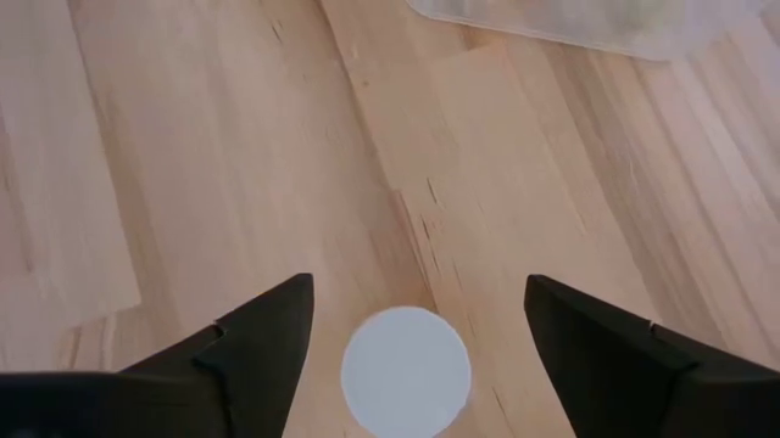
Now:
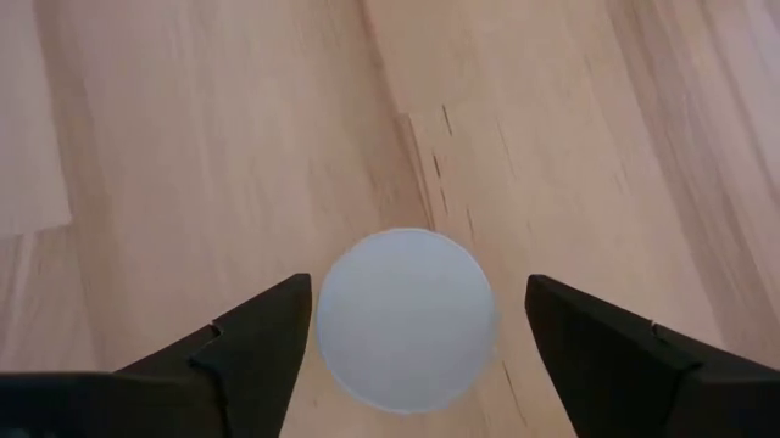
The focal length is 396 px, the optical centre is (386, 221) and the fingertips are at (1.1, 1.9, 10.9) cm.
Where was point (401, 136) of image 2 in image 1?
[395, 209]
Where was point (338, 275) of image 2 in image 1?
[358, 341]
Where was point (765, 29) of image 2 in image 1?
[694, 90]
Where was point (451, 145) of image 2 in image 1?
[437, 211]
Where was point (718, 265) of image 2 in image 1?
[668, 292]
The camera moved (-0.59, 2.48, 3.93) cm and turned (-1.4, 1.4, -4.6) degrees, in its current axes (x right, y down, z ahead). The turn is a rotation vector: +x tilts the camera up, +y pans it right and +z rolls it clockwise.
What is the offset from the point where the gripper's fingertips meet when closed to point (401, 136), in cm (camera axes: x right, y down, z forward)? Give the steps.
Match in image 1: (395, 209)
Lens distortion: small
Corrected for the turn = (395, 209) rotated by (1.4, -1.4, 4.6) degrees = (387, 200)
Disparity in y = 200 − 136 = 64 px
Pixels from centre = 200 − 221 = -21 px
Depth = (focal length × move down − pixels from centre × move ahead) / disparity = (396 × 2.48 − (-21) × 3.93) / 64 = (982.08 − (-82.53)) / 64 = 1064.61 / 64 = 16.6 cm
Right of the camera = (x − centre x) × depth / focal length = (401 − 386) × 16.6 / 396 = 0.6 cm
Down from the camera = (y − centre y) × depth / focal length = (136 − 221) × 16.6 / 396 = -3.6 cm
From the fingertips = (right, down, depth) − fingertips = (0.6, -3.6, 16.6) − (1.1, 1.9, 10.9) = (-0.5, -5.5, 5.7) cm
Is that point where the fingertips would close? no
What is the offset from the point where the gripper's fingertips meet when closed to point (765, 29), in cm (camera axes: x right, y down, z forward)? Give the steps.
Match in image 1: (694, 90)
Lens distortion: small
Corrected for the turn = (694, 90) rotated by (1.4, -1.4, 4.6) degrees = (691, 106)
Disparity in y = 106 − 29 = 77 px
Pixels from centre = 106 − 221 = -115 px
Depth = (focal length × move down − pixels from centre × move ahead) / disparity = (396 × 2.48 − (-115) × 3.93) / 77 = (982.08 − (-451.95)) / 77 = 1434.03 / 77 = 18.6 cm
Right of the camera = (x − centre x) × depth / focal length = (765 − 386) × 18.6 / 396 = 17.8 cm
Down from the camera = (y − centre y) × depth / focal length = (29 − 221) × 18.6 / 396 = -9.0 cm
From the fingertips = (right, down, depth) − fingertips = (17.8, -9.0, 18.6) − (1.1, 1.9, 10.9) = (16.7, -10.9, 7.7) cm
Is that point where the fingertips would close? no
